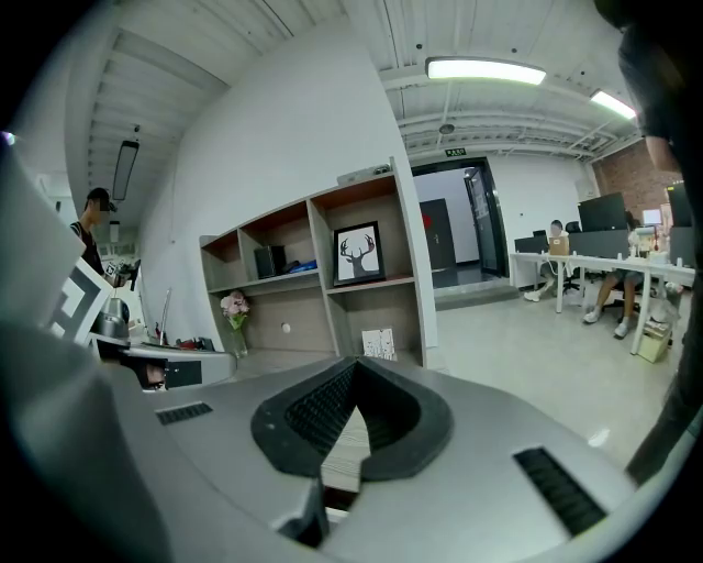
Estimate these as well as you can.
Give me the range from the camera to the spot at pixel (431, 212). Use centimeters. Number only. 349.5
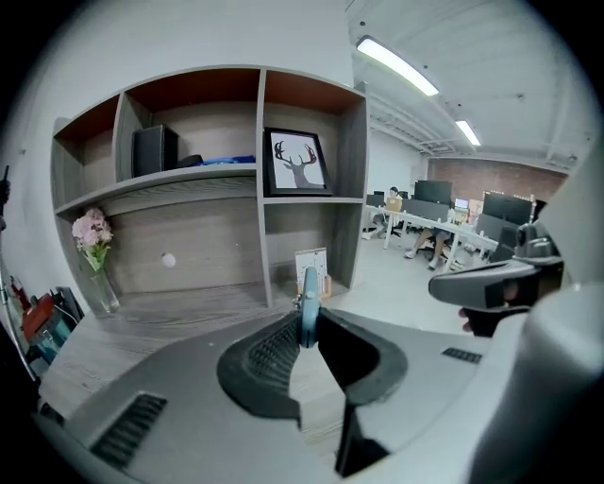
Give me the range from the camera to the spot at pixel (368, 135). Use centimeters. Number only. 28.7
